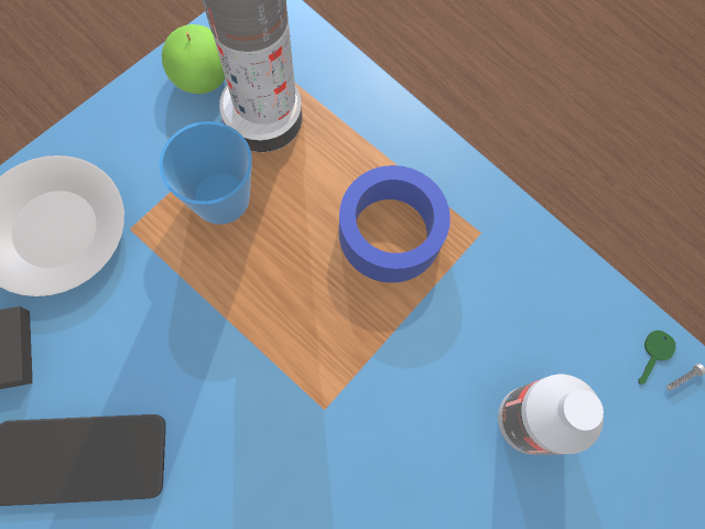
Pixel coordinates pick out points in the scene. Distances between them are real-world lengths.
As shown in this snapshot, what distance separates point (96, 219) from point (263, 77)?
23.1 centimetres

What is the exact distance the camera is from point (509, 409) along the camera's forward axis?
1.788ft

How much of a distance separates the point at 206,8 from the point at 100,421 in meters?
0.372

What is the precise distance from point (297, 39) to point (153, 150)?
0.208m

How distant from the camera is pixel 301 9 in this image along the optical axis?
28.13 inches

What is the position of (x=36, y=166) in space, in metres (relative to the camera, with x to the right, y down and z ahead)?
(-0.323, -0.100, 0.626)

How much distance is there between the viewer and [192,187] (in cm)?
62.7

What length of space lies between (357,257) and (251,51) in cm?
20.6

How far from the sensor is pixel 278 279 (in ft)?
2.016

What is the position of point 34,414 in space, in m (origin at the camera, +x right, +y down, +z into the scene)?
(-0.295, 0.140, 0.568)

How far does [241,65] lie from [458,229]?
26.9cm

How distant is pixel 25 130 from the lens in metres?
1.570

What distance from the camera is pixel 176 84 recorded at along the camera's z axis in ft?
2.110

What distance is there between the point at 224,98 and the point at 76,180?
0.568 ft

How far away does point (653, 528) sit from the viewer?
555 millimetres

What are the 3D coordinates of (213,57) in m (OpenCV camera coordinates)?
(-0.143, -0.212, 0.627)

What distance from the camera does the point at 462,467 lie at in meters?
0.566

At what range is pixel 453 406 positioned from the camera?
0.582 meters
